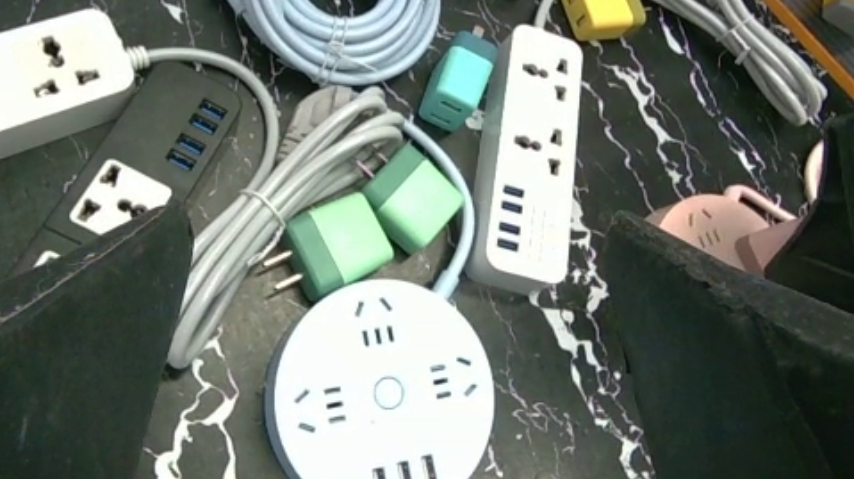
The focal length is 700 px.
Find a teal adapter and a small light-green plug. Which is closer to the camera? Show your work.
Teal adapter: at (460, 77), depth ≈ 39.2 cm
Small light-green plug: at (337, 243), depth ≈ 34.8 cm
Comparison: 34.8 < 39.2
Closer to the camera: small light-green plug
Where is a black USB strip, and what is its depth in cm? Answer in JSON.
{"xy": [172, 130], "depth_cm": 33.9}
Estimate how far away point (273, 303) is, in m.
0.353
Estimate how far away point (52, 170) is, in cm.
34.5
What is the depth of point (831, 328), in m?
0.083
